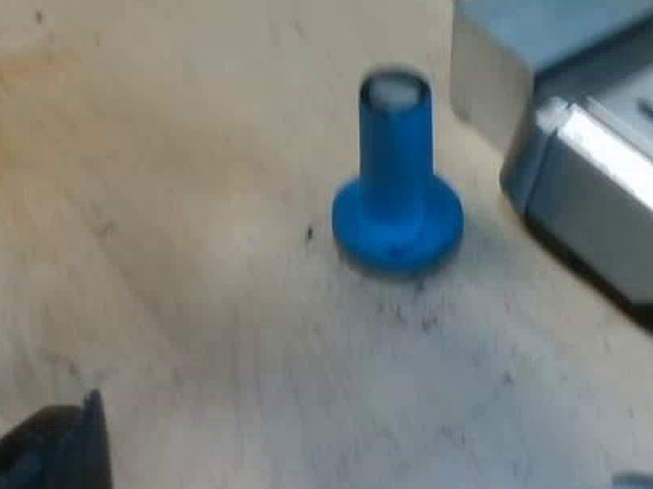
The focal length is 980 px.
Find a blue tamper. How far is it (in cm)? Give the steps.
Pixel: (397, 217)
Endpoints: (397, 69), (397, 271)
Size in pixels = 271 - 69 = 202 px
True size ≈ 7.4 cm
Distance = focal length · true size / size in pixels = 980 · 7.4 / 202 = 35.9 cm
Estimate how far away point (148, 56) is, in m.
0.461
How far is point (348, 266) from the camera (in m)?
0.373
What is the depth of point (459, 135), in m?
0.424
